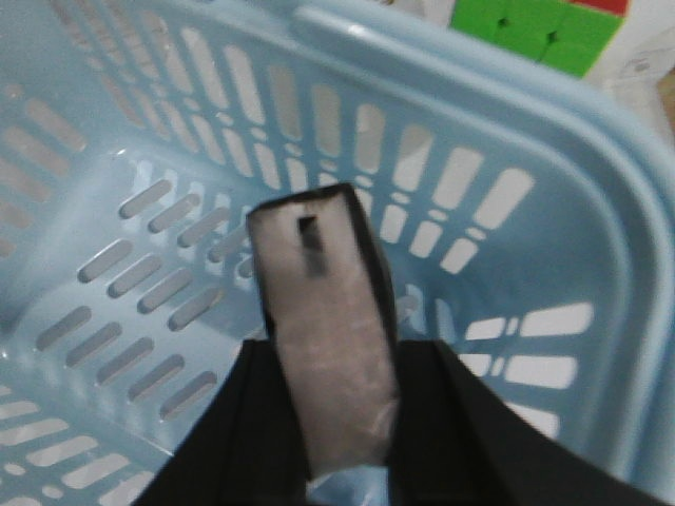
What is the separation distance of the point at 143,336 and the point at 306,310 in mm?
255

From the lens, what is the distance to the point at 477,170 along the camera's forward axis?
7.71 inches

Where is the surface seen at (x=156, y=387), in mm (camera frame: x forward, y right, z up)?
(307, -104, -86)

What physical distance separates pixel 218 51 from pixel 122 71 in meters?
0.087

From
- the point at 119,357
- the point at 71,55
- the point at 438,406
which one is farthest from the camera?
the point at 119,357

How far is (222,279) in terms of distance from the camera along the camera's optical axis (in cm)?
32.5

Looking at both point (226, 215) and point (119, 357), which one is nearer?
point (119, 357)

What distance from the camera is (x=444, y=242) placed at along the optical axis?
10.60 inches

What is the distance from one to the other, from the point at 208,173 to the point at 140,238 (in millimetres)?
60

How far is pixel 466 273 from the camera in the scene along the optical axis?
0.286 meters

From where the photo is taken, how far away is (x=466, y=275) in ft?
0.943

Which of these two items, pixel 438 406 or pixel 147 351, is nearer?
pixel 438 406

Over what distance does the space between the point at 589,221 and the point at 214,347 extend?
0.728 ft

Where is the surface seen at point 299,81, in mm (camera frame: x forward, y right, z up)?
(197, -13, 60)

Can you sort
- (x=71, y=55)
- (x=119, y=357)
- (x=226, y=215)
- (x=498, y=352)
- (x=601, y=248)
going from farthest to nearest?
1. (x=226, y=215)
2. (x=119, y=357)
3. (x=71, y=55)
4. (x=498, y=352)
5. (x=601, y=248)

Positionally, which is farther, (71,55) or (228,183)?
(228,183)

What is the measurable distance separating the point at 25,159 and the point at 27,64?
5.6 centimetres

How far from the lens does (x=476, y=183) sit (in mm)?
203

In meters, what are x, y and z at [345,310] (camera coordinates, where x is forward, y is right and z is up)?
(0.090, 0.002, -0.012)

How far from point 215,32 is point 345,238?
0.136 metres

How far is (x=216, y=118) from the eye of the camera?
0.866ft

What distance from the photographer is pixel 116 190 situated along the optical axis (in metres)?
0.343

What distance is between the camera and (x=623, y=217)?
156mm
